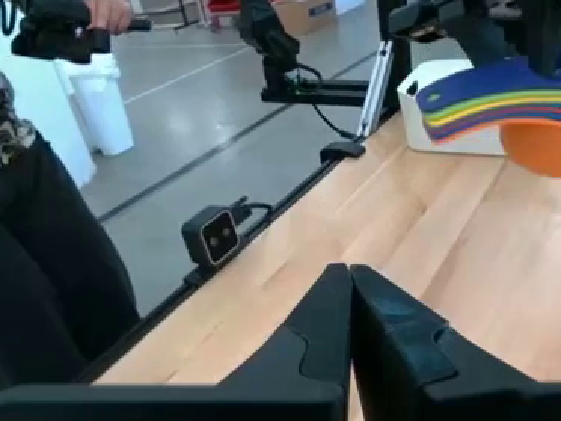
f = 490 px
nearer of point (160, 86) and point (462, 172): point (462, 172)
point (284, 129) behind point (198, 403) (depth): 297.1 cm
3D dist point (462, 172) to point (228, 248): 28.5 cm
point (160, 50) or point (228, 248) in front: point (228, 248)
